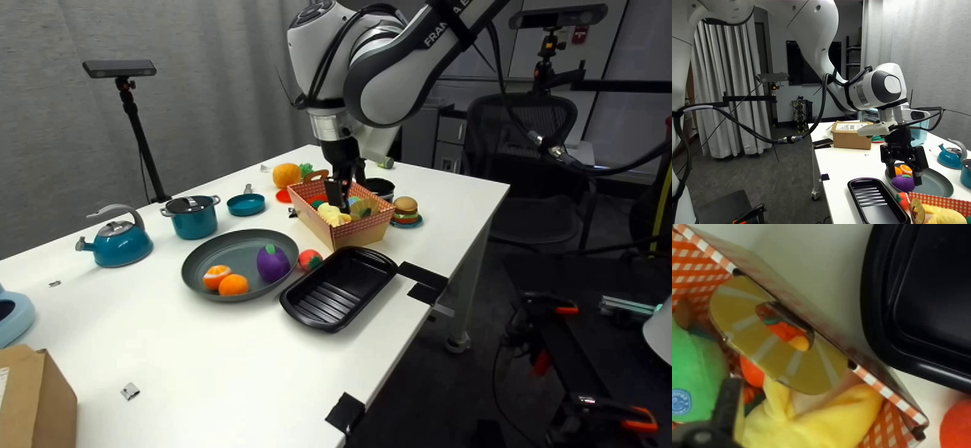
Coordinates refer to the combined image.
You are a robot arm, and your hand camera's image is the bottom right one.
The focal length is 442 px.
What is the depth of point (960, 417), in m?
0.294
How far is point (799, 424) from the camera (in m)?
0.277
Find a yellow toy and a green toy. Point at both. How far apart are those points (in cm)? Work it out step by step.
Yellow toy: at (810, 429), depth ≈ 27.4 cm
Green toy: at (683, 374), depth ≈ 29.4 cm
Gap in the image plane ≈ 8.9 cm
Depth gap = 29.4 - 27.4 = 2.0 cm
Distance = √(gap in the image plane² + depth gap²) = √(8.9² + 2.0²) = 9.1 cm
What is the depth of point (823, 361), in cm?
22.7
